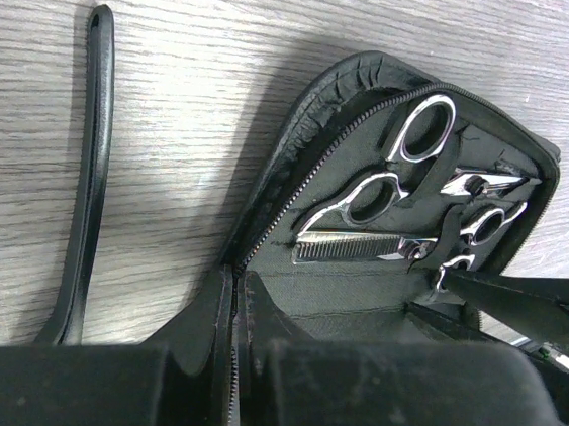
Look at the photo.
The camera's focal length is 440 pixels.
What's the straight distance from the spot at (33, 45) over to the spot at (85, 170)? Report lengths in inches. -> Estimated: 1.2 inches.
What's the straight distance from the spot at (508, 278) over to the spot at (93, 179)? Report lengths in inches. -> Estimated: 7.9 inches.
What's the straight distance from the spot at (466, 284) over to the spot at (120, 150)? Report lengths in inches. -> Estimated: 7.8 inches.
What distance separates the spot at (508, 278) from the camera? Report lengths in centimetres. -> Approximately 22.4 centimetres.
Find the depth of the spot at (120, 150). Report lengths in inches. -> It's 4.5 inches away.
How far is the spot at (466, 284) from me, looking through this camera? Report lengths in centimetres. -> It's about 24.2 centimetres away.
